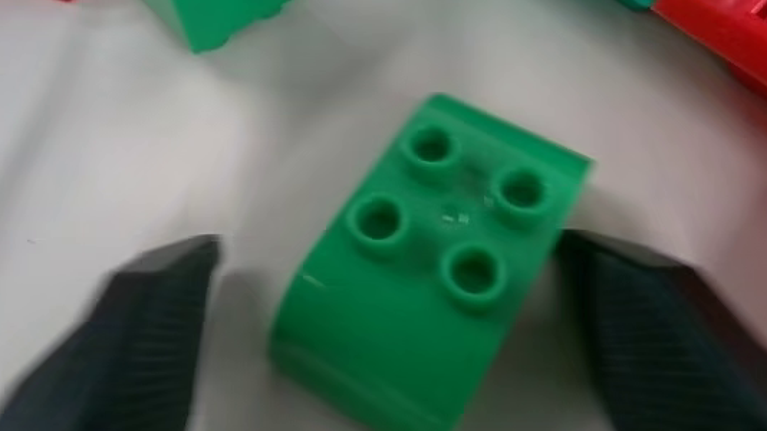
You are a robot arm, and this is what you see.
In the real world, how wide is the green four-stud block?
Answer:
30 mm
Along its longest axis, how long is the green four-stud block?
Answer:
53 mm
Distance of the green four-stud block from the lens?
Answer:
81 mm
